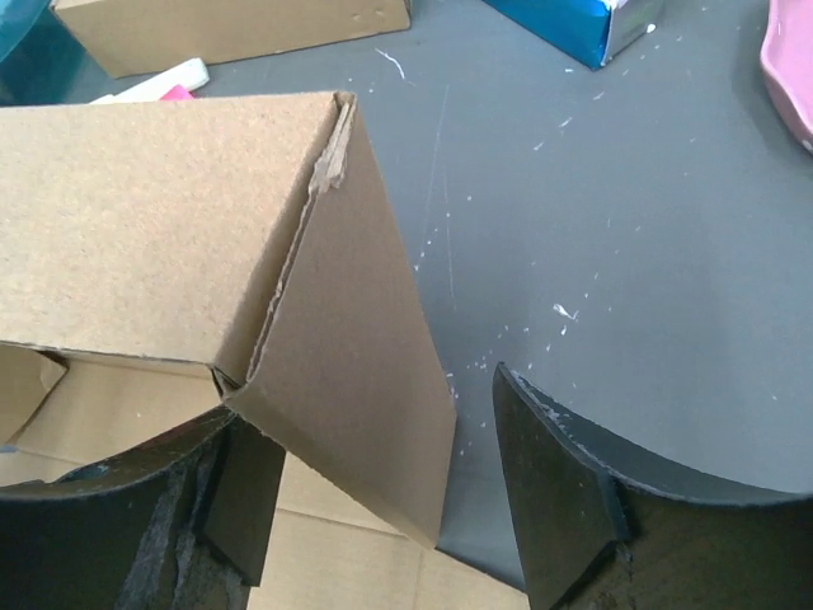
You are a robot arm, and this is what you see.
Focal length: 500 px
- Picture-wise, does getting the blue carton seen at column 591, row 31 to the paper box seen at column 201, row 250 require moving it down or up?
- down
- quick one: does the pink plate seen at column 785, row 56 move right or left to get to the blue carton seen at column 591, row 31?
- left
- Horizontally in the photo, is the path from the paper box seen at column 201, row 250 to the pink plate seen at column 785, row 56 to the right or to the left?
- right
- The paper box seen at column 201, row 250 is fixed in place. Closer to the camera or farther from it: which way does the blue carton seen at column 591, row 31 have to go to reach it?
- closer
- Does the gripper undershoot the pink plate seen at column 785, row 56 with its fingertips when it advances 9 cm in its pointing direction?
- yes
